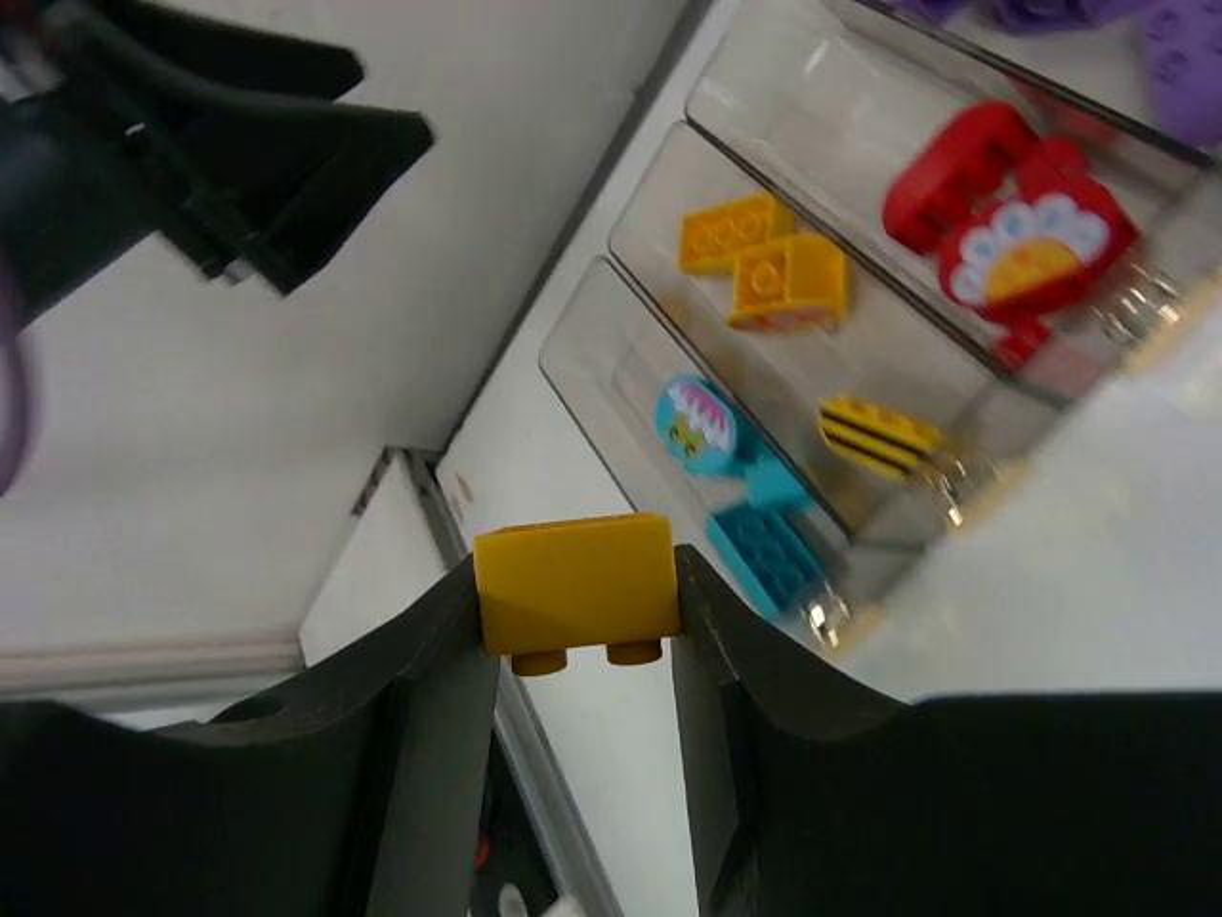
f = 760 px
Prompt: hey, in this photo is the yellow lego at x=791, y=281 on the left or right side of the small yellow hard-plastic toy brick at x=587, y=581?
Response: right

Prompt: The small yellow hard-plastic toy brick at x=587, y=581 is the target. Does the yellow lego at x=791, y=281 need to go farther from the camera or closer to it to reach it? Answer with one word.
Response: closer

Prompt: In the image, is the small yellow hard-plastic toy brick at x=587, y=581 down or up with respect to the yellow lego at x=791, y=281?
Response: down

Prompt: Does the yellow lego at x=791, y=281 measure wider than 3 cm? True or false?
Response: true

